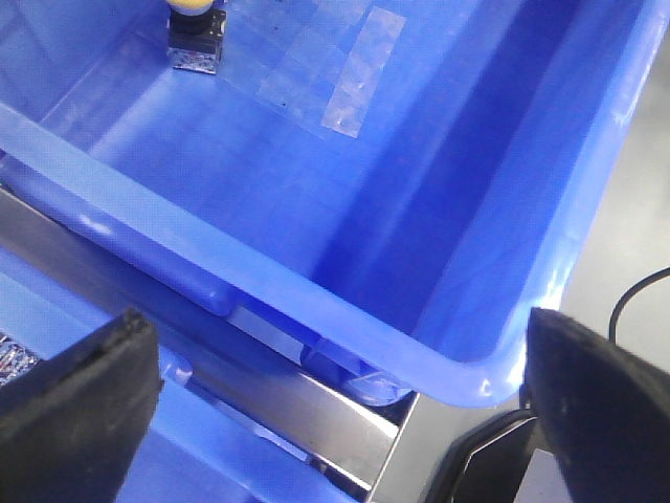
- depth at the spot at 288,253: 0.354 m
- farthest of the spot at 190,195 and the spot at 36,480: the spot at 190,195
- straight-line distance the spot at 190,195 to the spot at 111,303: 0.089 m
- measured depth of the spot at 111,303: 0.314 m
